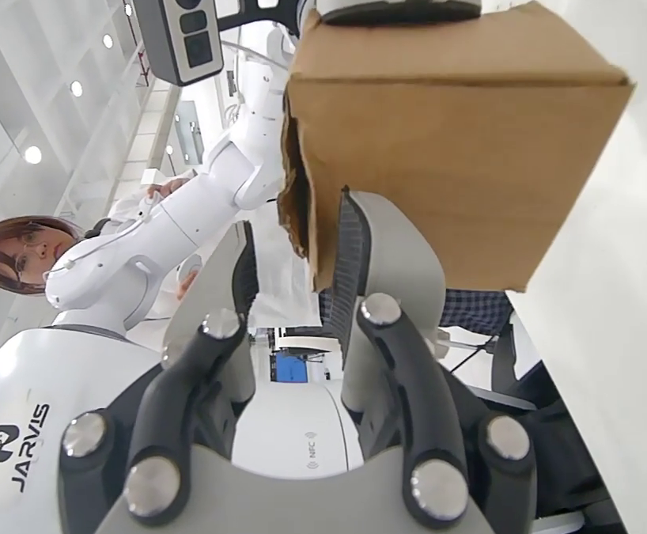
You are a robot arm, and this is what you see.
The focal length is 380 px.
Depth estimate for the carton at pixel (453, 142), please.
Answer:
102 millimeters
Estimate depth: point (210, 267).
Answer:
102 millimeters
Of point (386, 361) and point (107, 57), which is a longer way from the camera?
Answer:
point (107, 57)
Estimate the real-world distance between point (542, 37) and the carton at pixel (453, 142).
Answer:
45 millimeters
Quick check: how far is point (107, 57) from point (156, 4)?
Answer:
6691 millimeters
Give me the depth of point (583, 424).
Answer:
344 millimeters
